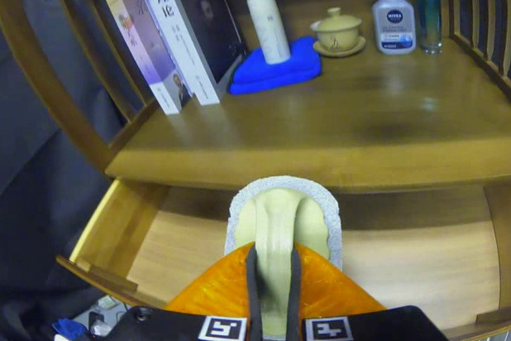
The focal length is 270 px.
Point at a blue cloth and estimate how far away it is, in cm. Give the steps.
Position in the image: (277, 69)
Edge pixels: (233, 77), (319, 55)
Size in pixels = √((319 - 233)² + (77 - 55)²) = 89 px
Physical size ≈ 13.5 cm
Depth = focal length · physical size / size in pixels = 270 · 13.5 / 89 = 41.0 cm
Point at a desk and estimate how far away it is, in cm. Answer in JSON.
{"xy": [372, 127], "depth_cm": 27.6}
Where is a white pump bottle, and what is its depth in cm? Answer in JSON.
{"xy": [266, 19], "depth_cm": 37.3}
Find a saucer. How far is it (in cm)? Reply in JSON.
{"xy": [342, 53], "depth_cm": 40.1}
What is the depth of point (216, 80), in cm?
38.5
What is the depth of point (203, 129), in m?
0.352
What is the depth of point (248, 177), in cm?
26.3
